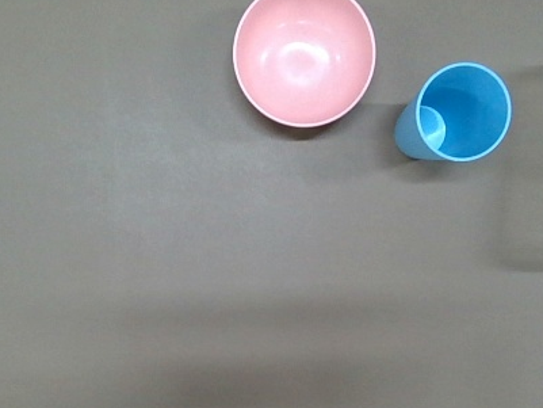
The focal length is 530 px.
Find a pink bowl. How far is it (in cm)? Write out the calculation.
Pixel: (303, 44)
Edges: (253, 104), (355, 1)
Size in pixels = sqrt((355 - 253)**2 + (104 - 1)**2) = 145 px
Real size ~ 13.3 cm
Distance from the camera = focal length * real size / size in pixels = 530 * 13.3 / 145 = 48.6 cm
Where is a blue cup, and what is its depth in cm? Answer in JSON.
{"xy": [457, 119], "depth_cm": 52.6}
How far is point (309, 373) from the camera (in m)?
0.581
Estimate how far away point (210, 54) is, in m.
0.543
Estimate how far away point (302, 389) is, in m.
0.582
